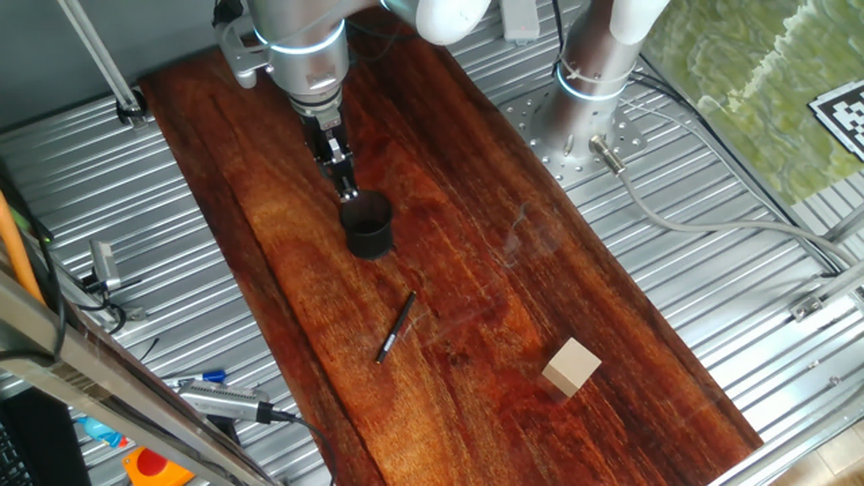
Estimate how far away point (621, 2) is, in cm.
88.0
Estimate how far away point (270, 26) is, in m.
0.65
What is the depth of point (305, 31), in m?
0.66
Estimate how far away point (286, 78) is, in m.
0.72
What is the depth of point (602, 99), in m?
1.08
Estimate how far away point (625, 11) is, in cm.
89.1
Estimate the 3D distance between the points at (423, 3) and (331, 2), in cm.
10.3
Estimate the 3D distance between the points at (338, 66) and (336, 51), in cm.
2.2
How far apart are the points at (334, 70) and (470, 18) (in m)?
0.18
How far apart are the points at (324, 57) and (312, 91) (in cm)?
4.9
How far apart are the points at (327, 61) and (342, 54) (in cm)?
2.7
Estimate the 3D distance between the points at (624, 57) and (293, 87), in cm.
55.1
